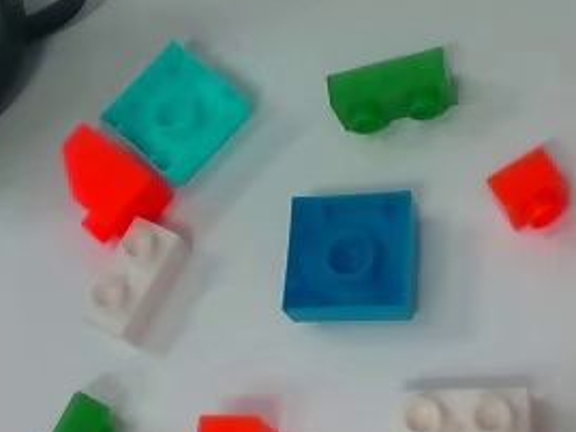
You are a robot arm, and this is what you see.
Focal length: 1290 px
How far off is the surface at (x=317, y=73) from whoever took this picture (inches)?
14.4 in
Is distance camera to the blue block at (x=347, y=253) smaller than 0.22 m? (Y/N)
N
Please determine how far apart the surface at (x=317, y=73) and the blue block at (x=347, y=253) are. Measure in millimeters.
62 mm
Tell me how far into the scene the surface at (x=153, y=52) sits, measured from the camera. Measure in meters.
0.389 m
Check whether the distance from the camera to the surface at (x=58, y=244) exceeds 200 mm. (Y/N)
Y
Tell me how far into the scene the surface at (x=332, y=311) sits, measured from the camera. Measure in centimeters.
32.4 cm
